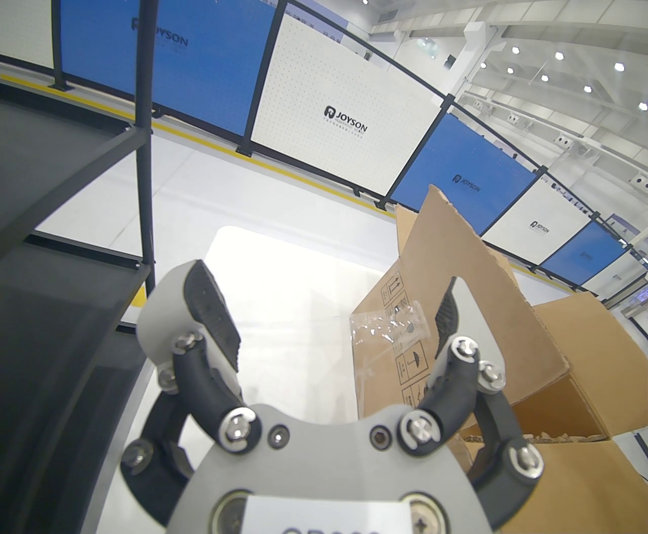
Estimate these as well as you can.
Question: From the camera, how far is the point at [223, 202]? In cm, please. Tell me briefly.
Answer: The depth of the point at [223, 202] is 158 cm.

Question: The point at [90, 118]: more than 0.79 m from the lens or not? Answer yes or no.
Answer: no

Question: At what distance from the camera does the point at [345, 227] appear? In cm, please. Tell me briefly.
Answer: From the viewpoint of this photo, the point at [345, 227] is 207 cm away.

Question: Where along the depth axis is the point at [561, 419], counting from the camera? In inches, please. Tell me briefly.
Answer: The estimated depth of the point at [561, 419] from the camera is 13 in.

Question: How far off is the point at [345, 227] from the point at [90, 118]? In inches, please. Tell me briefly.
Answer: The distance of the point at [90, 118] from the point at [345, 227] is about 70 in.

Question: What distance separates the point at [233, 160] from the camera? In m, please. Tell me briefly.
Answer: The camera is separated from the point at [233, 160] by 2.01 m.

